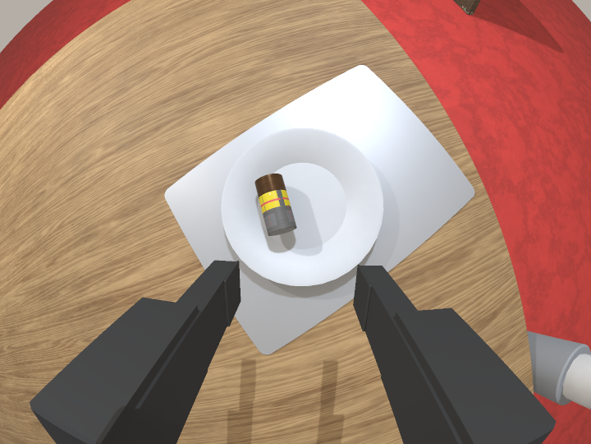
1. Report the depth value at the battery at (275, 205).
22.5 centimetres.
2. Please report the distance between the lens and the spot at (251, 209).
Approximately 25.1 centimetres.
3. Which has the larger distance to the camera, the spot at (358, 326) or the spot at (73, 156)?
The spot at (73, 156), by depth.
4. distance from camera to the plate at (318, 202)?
That's 25.1 centimetres.
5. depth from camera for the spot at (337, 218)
That's 24.7 centimetres.
